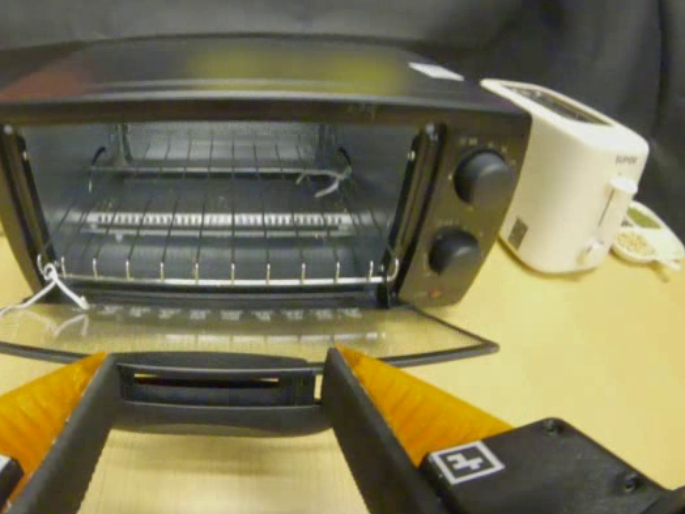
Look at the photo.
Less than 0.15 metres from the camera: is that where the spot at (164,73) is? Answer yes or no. no
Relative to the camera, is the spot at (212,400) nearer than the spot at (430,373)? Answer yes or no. yes
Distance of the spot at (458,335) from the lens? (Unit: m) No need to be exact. 0.33 metres
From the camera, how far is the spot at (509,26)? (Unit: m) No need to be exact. 0.59 metres
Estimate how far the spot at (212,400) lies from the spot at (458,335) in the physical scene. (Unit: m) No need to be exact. 0.23 metres
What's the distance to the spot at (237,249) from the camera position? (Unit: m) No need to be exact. 0.33 metres
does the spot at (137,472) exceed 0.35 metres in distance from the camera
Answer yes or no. no
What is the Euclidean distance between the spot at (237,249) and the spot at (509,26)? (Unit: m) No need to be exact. 0.63 metres
